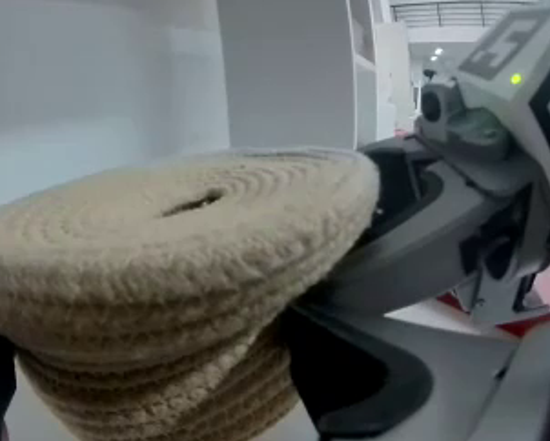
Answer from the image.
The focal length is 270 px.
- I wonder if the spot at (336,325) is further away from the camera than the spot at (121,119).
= No
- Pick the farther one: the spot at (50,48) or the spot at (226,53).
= spot at (226,53)
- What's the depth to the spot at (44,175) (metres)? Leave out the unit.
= 0.287
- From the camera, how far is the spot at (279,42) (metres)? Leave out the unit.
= 0.391
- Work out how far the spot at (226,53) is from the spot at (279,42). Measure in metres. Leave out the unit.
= 0.102
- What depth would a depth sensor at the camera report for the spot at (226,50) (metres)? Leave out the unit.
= 0.427
